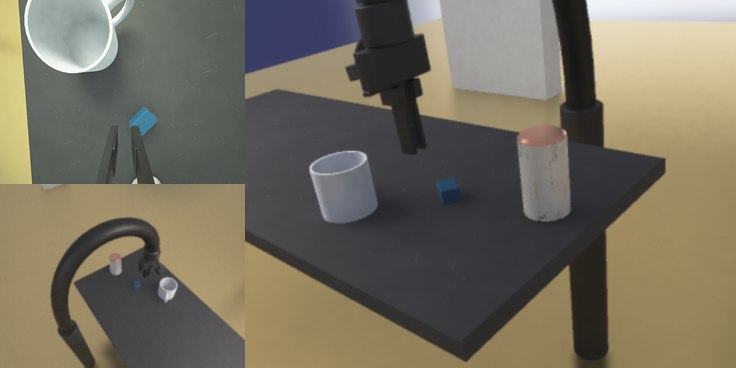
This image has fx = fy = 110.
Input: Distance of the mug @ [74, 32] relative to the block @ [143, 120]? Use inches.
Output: I get 7.3 inches.
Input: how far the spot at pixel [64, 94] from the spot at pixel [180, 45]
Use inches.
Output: 8.8 inches or so.
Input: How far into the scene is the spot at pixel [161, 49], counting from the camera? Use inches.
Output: Estimated at 7.2 inches.
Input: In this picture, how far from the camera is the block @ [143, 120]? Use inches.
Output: The depth is 7.3 inches.
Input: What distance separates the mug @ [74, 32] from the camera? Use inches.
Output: Around 7.0 inches.
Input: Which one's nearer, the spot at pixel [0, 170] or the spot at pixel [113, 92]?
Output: That's the spot at pixel [113, 92].
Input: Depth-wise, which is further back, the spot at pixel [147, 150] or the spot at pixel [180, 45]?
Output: It's the spot at pixel [147, 150].
